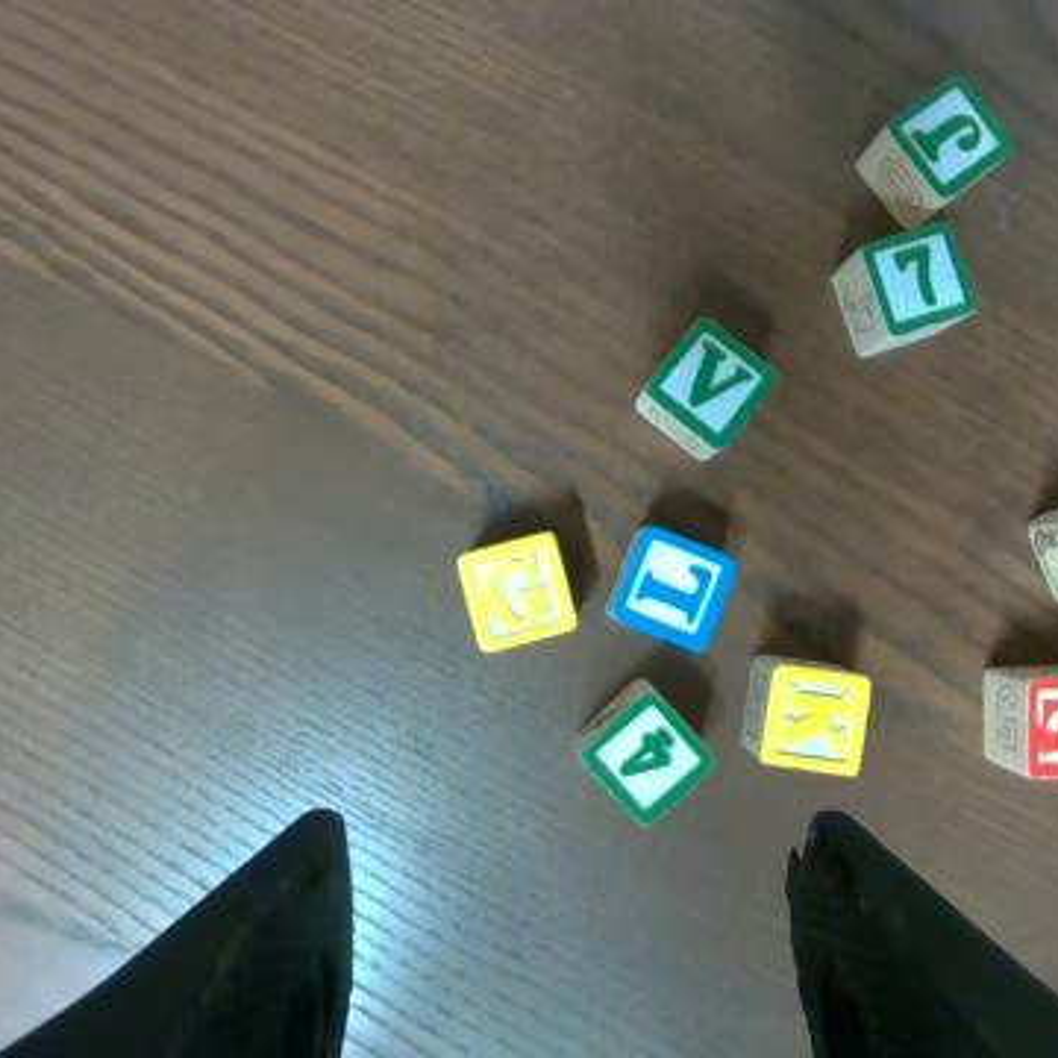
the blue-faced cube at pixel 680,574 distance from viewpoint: 0.284 m
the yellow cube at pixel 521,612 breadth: 0.030 m
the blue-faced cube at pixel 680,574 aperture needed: 0.032 m
